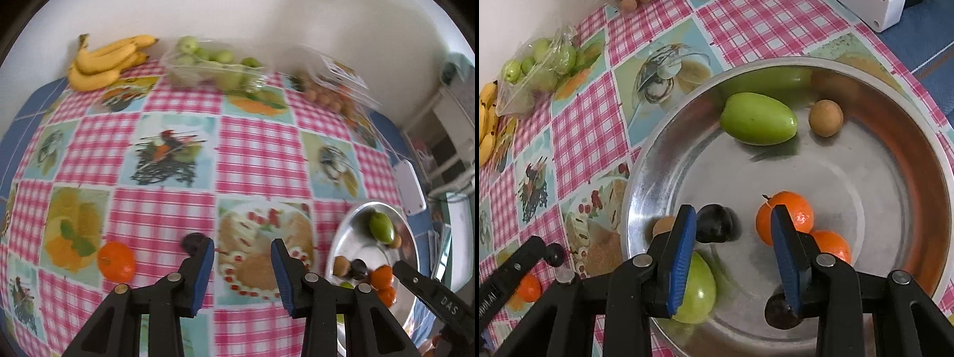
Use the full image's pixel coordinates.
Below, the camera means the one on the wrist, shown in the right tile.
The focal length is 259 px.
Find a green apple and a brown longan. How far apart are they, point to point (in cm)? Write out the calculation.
Green apple: at (697, 290), depth ≈ 14.5 cm
Brown longan: at (825, 118), depth ≈ 16.5 cm
Offset in the image plane ≈ 13.9 cm
Depth offset = 16.5 − 14.5 = 2.0 cm
Total distance = √(offset in the image plane² + depth offset²) = √(13.9² + 2.0²) = 14.0 cm
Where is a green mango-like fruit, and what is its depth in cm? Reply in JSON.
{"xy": [758, 119], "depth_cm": 17.0}
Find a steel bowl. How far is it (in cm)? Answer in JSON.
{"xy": [922, 177], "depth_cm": 13.4}
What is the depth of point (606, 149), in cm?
24.6
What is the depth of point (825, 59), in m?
0.166
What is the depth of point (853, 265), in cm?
14.6
